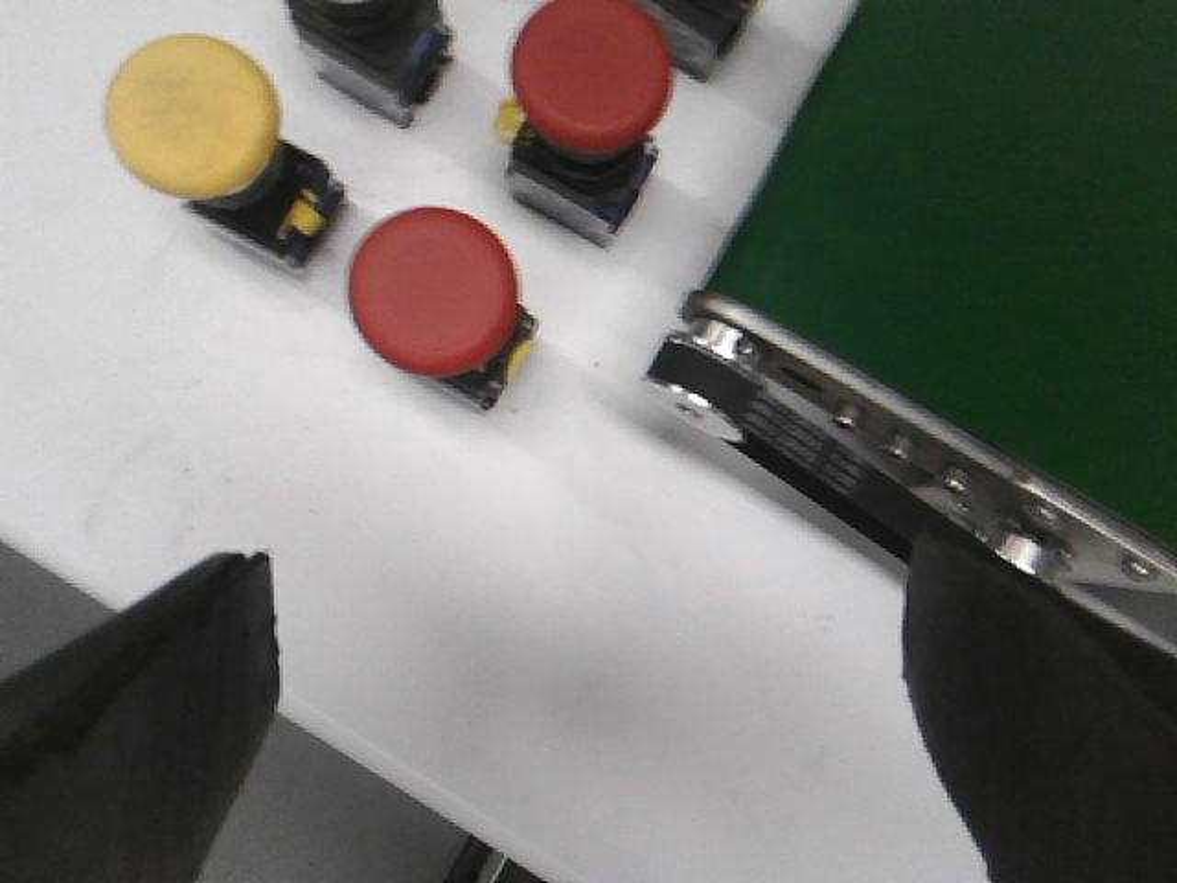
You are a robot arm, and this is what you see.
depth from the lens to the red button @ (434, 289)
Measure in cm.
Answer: It's roughly 20.0 cm from the lens.
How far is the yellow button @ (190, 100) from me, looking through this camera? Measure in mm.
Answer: Roughly 202 mm.
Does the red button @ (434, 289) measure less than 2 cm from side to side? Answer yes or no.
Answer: no
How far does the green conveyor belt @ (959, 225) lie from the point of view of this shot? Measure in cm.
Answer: The green conveyor belt @ (959, 225) sits about 21.2 cm away.
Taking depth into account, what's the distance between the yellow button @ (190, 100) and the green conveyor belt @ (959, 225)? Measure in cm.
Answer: They're about 17.8 cm apart.
